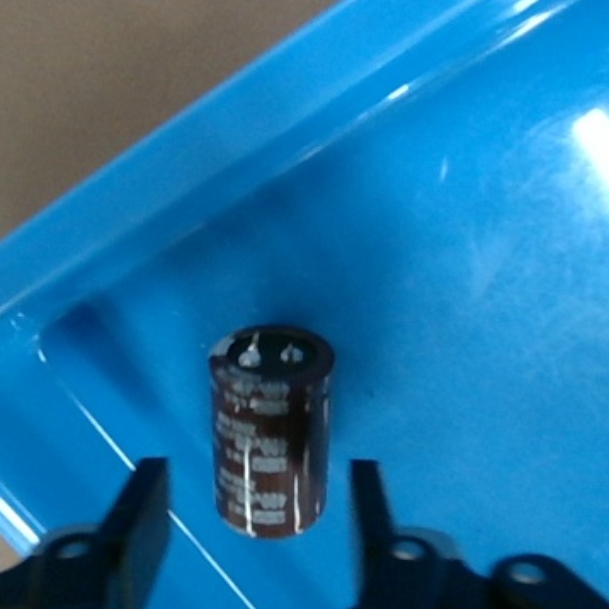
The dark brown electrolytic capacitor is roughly 2.3 centimeters across.
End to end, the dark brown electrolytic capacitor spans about 4.5 centimeters.
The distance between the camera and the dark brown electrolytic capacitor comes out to 13.0 centimeters.
